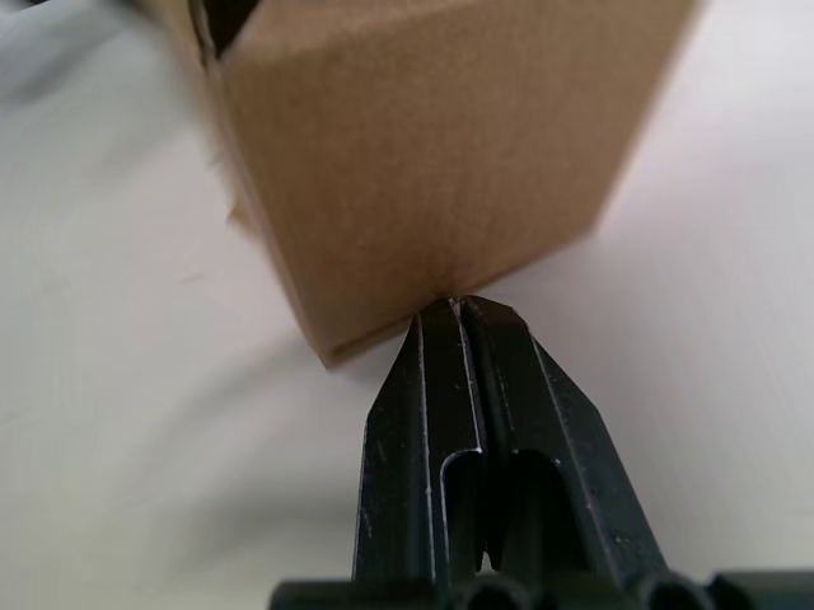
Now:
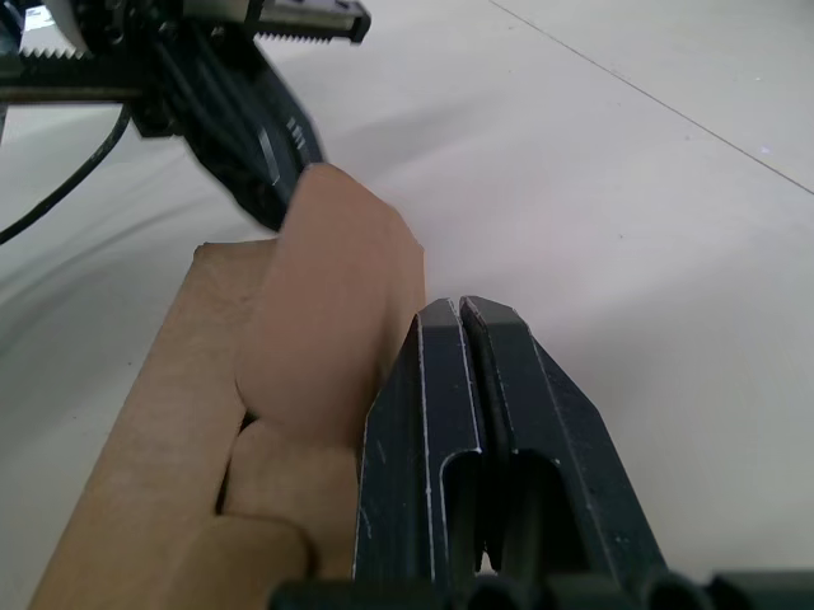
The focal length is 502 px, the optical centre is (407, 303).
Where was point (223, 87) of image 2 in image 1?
out of view
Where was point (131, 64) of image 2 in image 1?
out of view
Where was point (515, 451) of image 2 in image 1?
on the gripper
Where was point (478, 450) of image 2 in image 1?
on the gripper
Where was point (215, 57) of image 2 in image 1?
out of view
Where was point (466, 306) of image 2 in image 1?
on the gripper
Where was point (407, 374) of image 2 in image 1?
on the gripper
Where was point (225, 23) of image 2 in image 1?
out of view
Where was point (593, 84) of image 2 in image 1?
out of view
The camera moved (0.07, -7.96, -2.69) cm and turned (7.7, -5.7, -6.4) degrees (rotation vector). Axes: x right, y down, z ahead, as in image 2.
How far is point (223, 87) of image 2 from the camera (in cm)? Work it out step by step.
Same point in image 1: out of view, so can't triangulate
Depth by eye ≈ 13.1 cm
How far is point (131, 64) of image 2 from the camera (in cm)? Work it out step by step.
Same point in image 1: out of view, so can't triangulate
Depth by eye ≈ 14.3 cm
